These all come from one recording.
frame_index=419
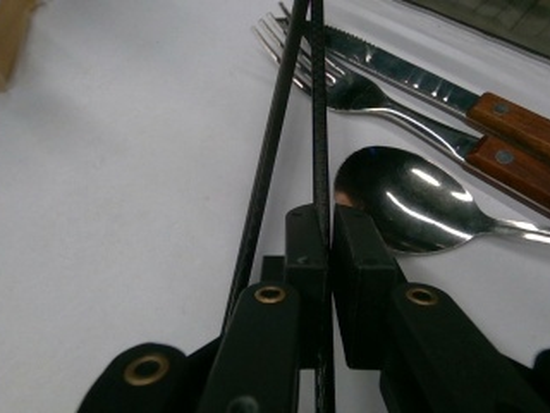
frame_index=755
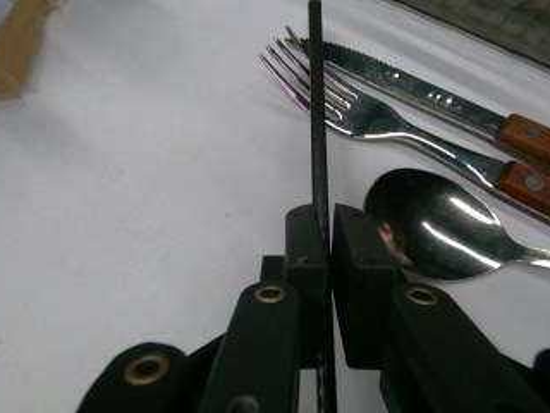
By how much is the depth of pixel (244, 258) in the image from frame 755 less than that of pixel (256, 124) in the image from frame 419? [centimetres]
2.8 centimetres

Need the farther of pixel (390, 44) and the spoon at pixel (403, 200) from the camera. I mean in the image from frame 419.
pixel (390, 44)

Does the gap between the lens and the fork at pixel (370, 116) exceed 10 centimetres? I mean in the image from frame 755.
yes

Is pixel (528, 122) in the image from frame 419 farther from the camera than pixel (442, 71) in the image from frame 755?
no

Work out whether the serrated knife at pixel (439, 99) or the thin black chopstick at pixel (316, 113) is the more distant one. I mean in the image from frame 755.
the serrated knife

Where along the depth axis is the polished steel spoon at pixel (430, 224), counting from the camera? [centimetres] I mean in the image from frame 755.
12.2 centimetres

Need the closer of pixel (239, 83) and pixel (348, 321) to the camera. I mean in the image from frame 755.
pixel (348, 321)

